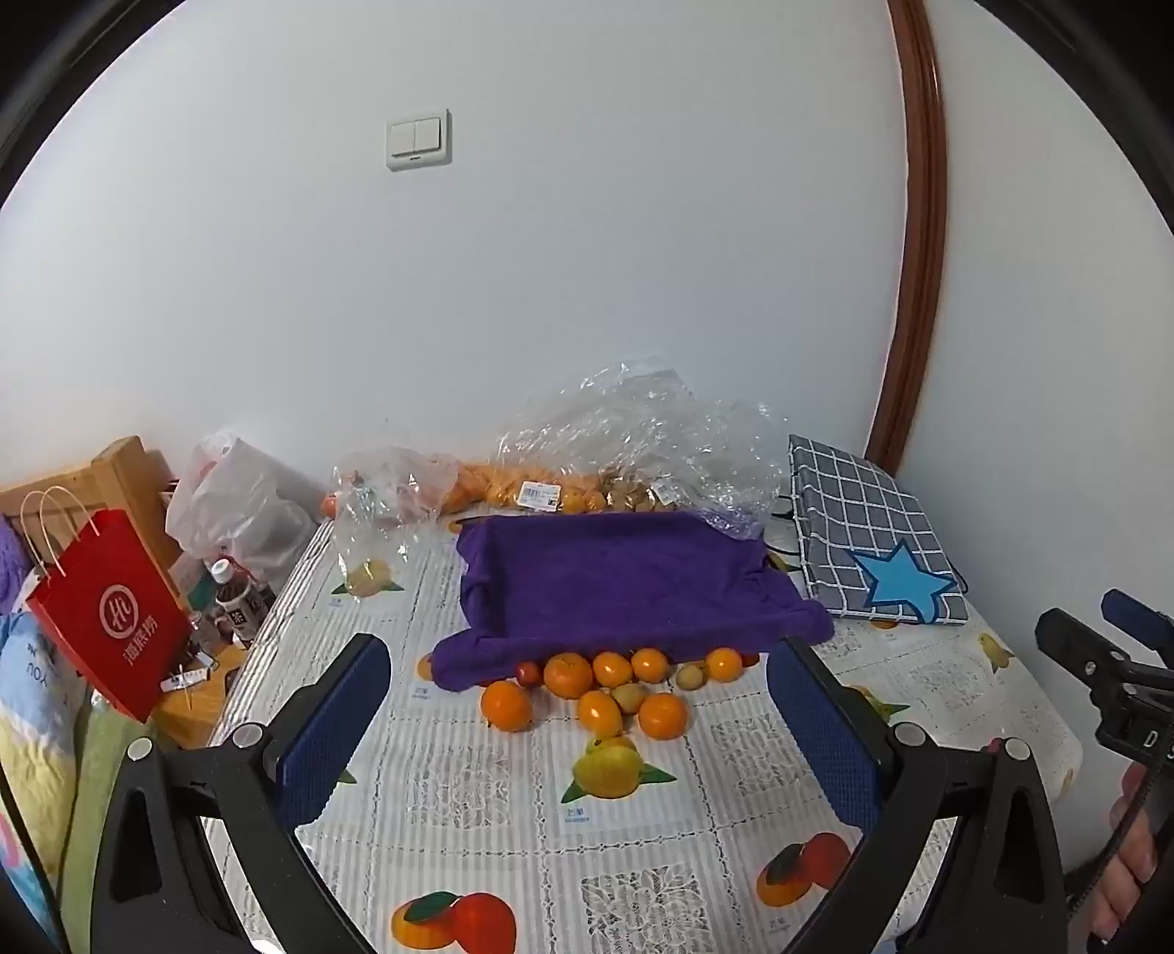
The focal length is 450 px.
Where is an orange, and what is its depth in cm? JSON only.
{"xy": [569, 677], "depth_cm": 35.7}
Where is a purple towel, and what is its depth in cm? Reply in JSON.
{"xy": [552, 584], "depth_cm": 49.4}
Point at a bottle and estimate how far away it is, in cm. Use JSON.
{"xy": [238, 597], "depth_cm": 45.6}
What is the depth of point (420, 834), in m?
0.24
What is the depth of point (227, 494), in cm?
49.9
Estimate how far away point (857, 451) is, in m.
0.77
